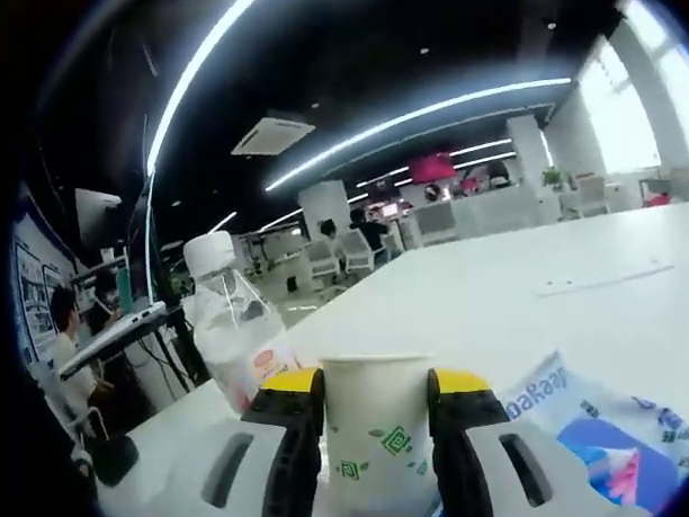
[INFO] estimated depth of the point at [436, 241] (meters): 2.2
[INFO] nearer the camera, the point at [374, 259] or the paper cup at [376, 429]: paper cup at [376, 429]
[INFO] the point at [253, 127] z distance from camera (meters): 2.7
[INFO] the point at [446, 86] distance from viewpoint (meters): 2.7
